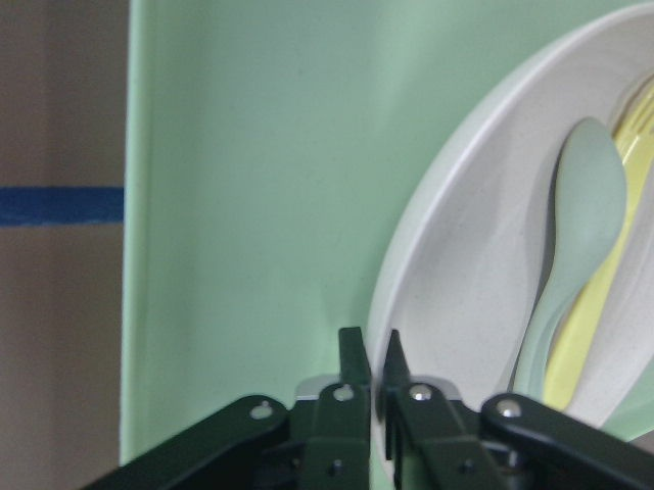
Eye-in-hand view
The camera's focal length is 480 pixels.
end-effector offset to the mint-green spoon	right 8.7 centimeters, then up 5.5 centimeters, then forward 4.0 centimeters
